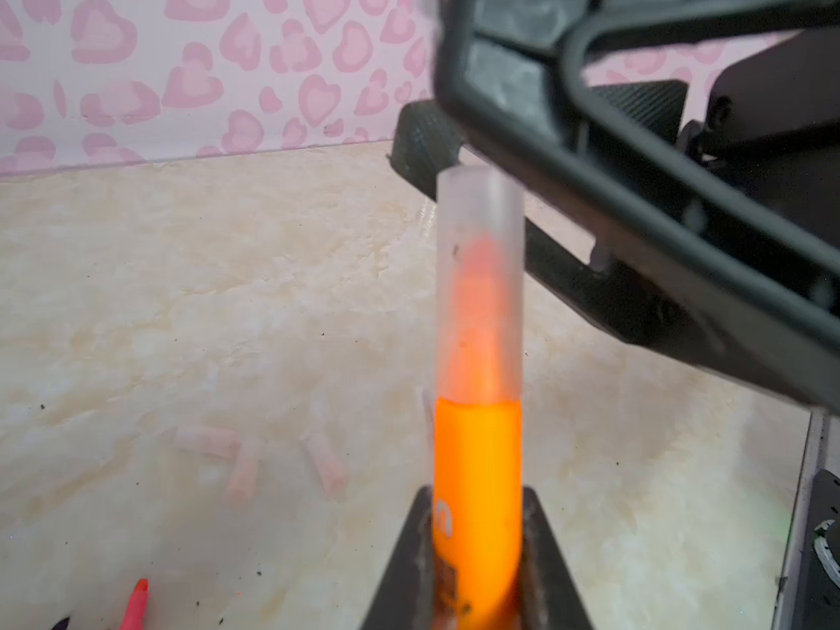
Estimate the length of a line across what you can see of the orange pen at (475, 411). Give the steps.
True size: about 1.4 cm
Edge pixels: (434, 411), (521, 412)
Size in the image = sqrt((521 - 434)^2 + (412 - 411)^2) = 87 px
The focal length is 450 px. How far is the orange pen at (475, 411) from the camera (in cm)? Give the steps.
Depth = focal length * true size / size in the image = 450 * 1.4 / 87 = 7.2 cm
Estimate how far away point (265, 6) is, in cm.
57.2
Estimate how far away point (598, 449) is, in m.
0.39
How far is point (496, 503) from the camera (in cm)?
7.0
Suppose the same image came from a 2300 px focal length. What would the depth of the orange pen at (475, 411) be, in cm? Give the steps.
Depth = focal length * true size / size in the image = 2300 * 1.4 / 87 = 37.0 cm
